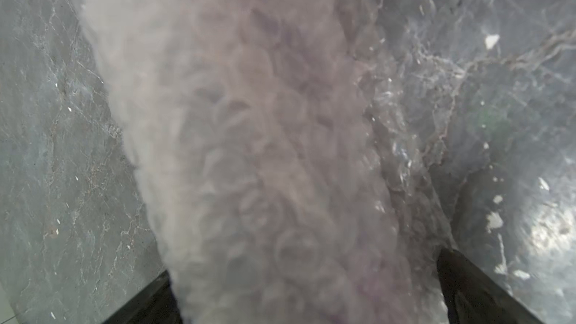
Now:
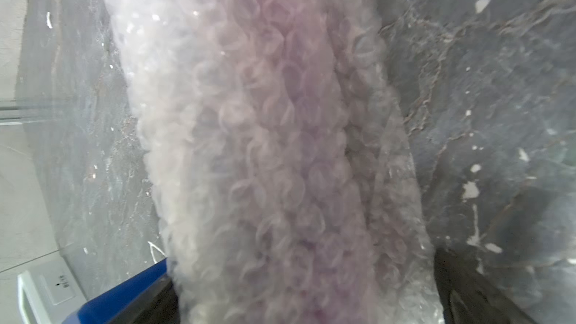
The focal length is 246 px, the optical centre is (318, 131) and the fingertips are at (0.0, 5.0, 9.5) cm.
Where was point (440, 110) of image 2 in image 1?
[457, 144]
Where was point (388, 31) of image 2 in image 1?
[396, 67]
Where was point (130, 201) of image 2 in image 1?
[107, 257]
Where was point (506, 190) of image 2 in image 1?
[529, 218]
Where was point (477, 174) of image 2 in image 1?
[500, 204]
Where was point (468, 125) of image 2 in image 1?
[487, 158]
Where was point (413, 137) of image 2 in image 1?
[432, 172]
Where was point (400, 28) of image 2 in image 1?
[409, 64]
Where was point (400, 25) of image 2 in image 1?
[409, 61]
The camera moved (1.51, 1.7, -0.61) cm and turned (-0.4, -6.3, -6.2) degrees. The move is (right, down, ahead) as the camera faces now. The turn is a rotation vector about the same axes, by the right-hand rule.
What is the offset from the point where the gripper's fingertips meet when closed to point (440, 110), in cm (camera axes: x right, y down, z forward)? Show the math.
Match in image 1: (457, 144)
Lens distortion: small
With the camera's turn undone = (457, 144) rotated by (0.4, 6.3, 6.2) degrees = (493, 161)
Parallax in x = 493 - 440 = 53 px
Pixels from centre = 493 - 318 = 175 px
Depth = (focal length * move right - pixels from centre * move ahead) / parallax = (246 * 1.51 - 175 * (-0.61)) / 53 = (371.46 - (-106.75)) / 53 = 478.21 / 53 = 9.0 cm
Right of the camera = (x - centre x) * depth / focal length = (440 - 318) * 9.0 / 246 = 4.5 cm
Down from the camera = (y - centre y) * depth / focal length = (110 - 131) * 9.0 / 246 = -0.8 cm
Offset = (right, down, depth) - fingertips = (4.5, -0.8, 9.0) - (0.0, 5.0, 9.5) = (4.5, -5.8, -0.5) cm
Would the fingertips close on that exact spot? no
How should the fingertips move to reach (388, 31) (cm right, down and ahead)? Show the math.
Match in image 1: (396, 67)
Lens distortion: small
With the camera's turn undone = (396, 67) rotated by (0.4, 6.3, 6.2) degrees = (434, 73)
Parallax in x = 434 - 388 = 46 px
Pixels from centre = 434 - 318 = 116 px
Depth = (focal length * move right - pixels from centre * move ahead) / parallax = (246 * 1.51 - 116 * (-0.61)) / 46 = (371.46 - (-70.76)) / 46 = 442.22 / 46 = 9.6 cm
Right of the camera ≈ 2.7 cm
Down from the camera ≈ -3.7 cm
Offset = (right, down, depth) - fingertips = (2.7, -3.7, 9.6) - (0.0, 5.0, 9.5) = (2.7, -8.7, 0.1) cm
Would the fingertips close on that exact spot? no
